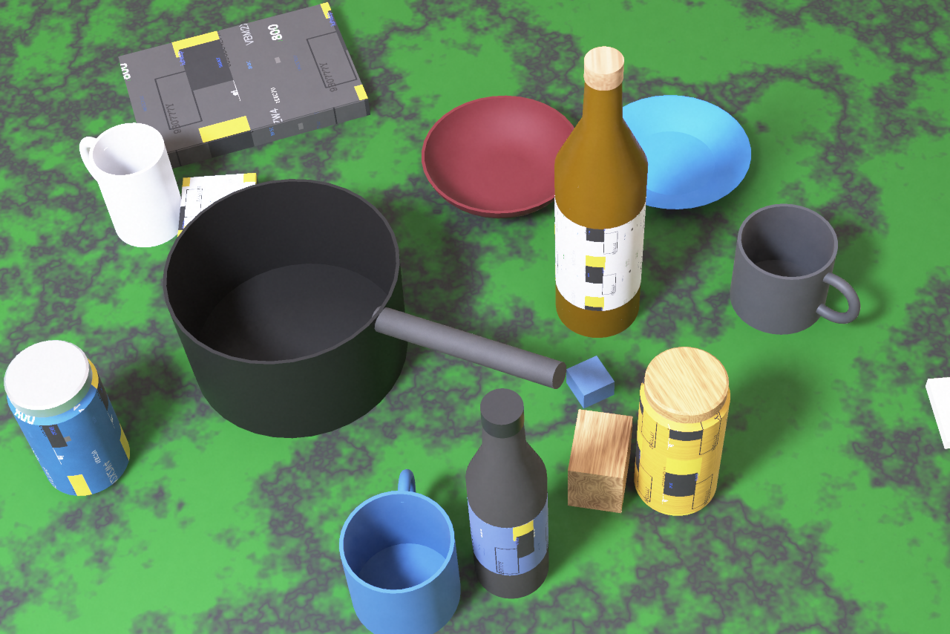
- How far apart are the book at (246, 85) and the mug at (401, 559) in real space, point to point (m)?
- I get 0.56 m.
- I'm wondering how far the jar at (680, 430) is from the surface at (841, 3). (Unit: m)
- Somewhere around 0.67 m.
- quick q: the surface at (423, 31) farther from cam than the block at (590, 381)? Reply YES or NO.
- YES
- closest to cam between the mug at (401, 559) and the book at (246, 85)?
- The mug sits closer.
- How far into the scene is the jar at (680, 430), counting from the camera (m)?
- Its depth is about 1.12 m.
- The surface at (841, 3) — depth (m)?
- That's 1.59 m.
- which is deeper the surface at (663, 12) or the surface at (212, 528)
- The surface at (663, 12).
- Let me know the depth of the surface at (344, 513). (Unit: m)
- It's 1.24 m away.
